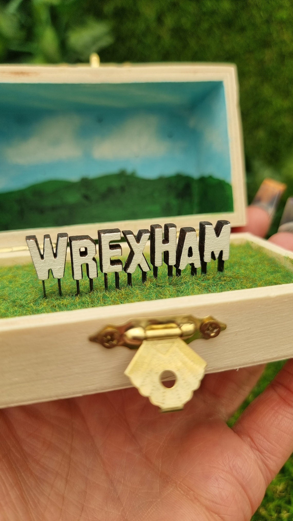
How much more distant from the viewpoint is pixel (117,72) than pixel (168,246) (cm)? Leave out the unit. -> 2.4
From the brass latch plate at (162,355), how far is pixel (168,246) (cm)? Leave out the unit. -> 2.9
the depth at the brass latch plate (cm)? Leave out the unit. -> 9.6
